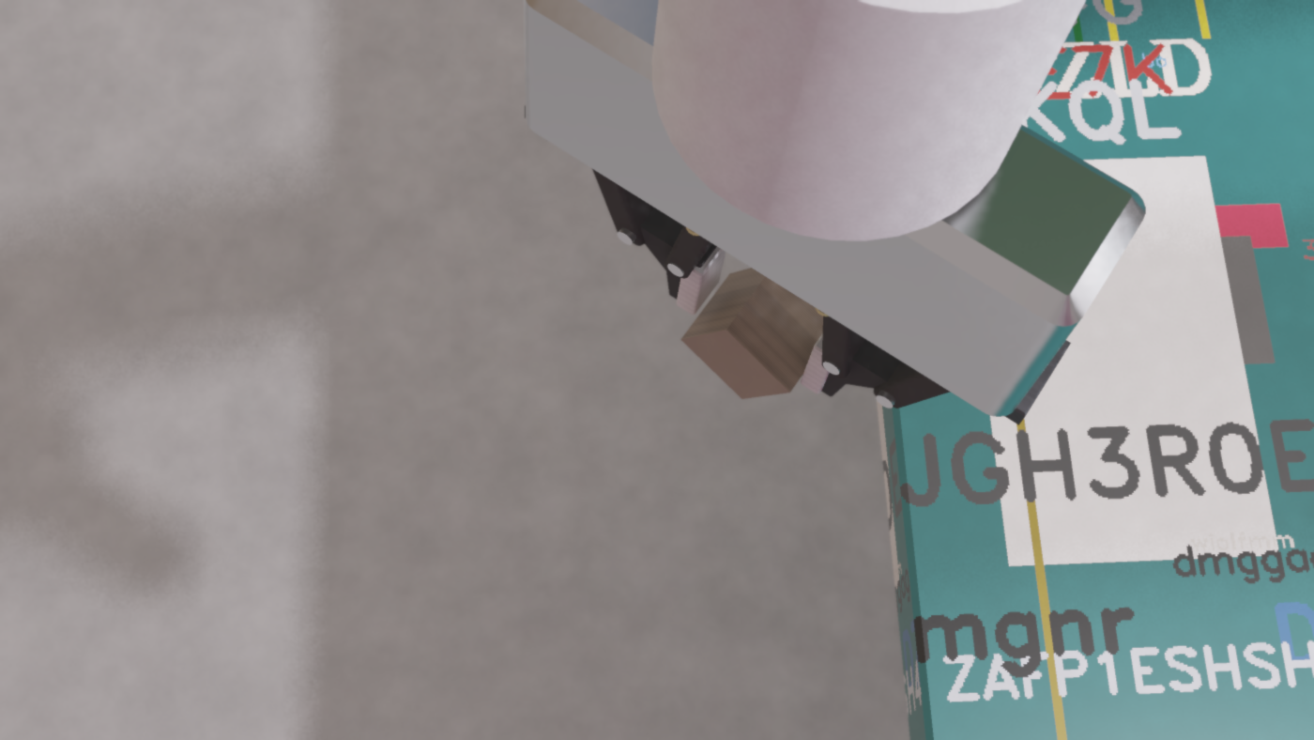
Is the surface at (700,223) set back farther from the camera than the surface at (920,84)?
1) Yes 2) No
1
Distance of the cube @ (756,334) from the lens?
1) 68 cm 2) 39 cm
2
The surface at (879,385) — depth?
1) 38 cm 2) 22 cm
1
